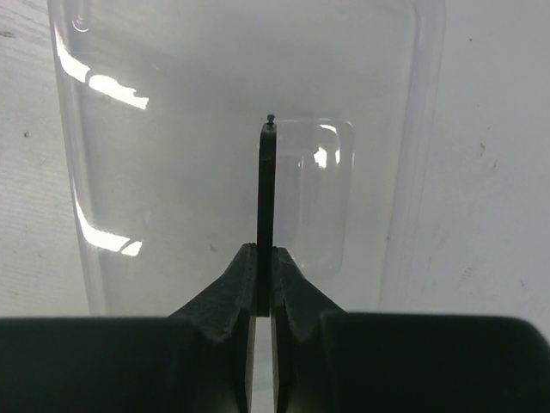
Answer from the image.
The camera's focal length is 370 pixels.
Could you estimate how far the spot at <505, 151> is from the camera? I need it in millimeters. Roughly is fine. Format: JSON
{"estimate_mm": 235}
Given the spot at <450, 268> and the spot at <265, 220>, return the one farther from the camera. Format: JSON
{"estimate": "spot at <450, 268>"}
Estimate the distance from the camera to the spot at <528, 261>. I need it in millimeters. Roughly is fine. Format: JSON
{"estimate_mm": 273}
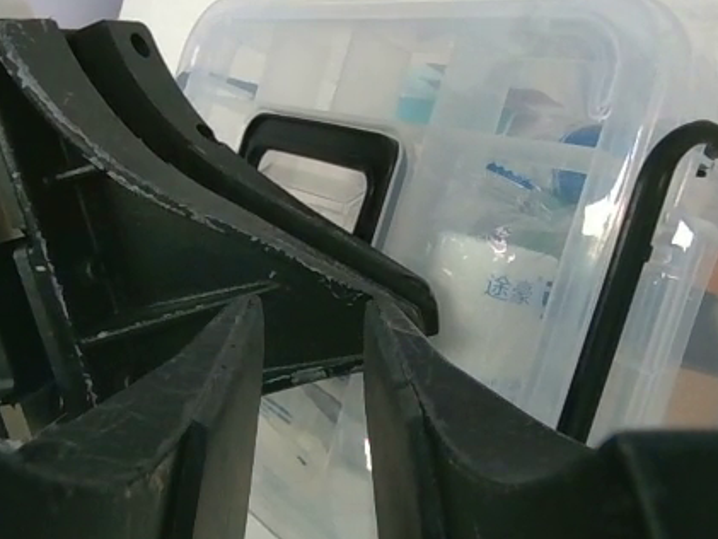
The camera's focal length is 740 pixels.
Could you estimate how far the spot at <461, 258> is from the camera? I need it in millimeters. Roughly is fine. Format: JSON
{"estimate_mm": 192}
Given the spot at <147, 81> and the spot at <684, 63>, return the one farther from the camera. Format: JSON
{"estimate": "spot at <147, 81>"}
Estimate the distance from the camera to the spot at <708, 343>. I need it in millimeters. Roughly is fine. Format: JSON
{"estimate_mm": 265}
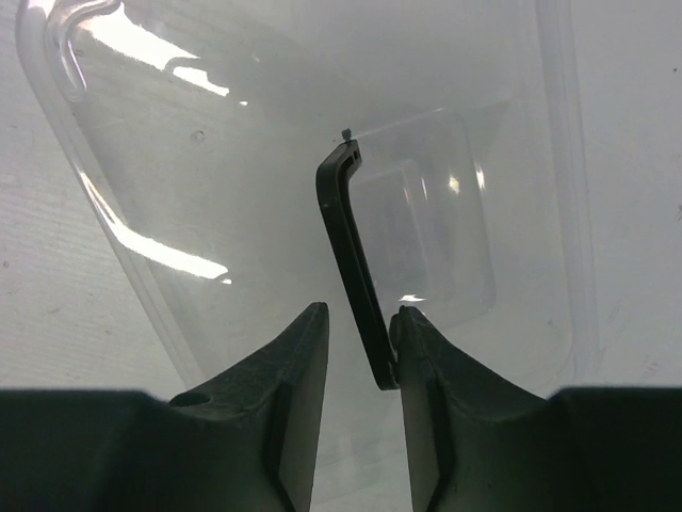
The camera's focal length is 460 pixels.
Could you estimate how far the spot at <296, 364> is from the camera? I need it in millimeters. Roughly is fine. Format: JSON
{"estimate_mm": 92}
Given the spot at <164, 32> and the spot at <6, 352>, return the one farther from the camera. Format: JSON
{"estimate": "spot at <6, 352>"}
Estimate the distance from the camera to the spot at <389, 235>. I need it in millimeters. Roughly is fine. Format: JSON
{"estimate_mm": 189}
